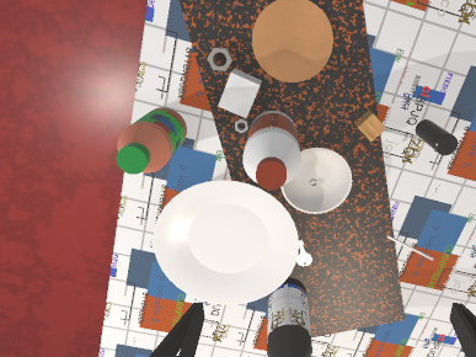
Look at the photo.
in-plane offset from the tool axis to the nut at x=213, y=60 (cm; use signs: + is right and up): [-11.3, 3.8]
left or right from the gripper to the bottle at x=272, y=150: left
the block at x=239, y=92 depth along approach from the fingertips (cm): 32.9
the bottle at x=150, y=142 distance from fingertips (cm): 31.2
